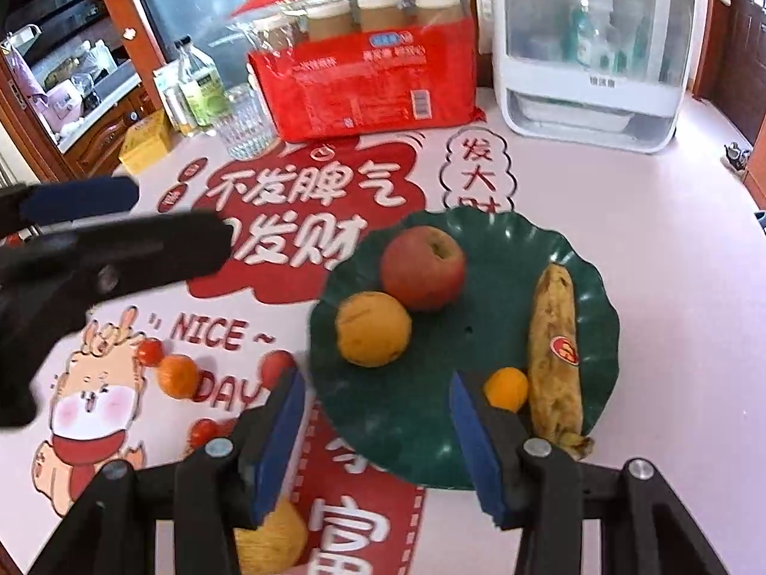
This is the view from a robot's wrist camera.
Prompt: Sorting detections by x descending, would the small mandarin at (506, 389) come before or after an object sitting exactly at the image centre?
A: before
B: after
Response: A

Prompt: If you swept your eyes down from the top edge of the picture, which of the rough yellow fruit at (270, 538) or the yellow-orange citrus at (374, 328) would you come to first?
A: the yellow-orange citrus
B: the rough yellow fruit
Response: A

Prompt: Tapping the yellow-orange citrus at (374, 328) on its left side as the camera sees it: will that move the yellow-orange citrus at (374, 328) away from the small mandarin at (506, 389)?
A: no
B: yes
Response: A

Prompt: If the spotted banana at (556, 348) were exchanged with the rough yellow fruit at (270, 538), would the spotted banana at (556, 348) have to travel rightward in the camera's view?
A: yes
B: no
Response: B

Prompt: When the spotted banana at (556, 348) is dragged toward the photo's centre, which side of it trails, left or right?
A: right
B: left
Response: A

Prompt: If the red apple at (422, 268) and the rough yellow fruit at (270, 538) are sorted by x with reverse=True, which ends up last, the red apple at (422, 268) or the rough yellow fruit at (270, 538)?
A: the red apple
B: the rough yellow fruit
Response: B

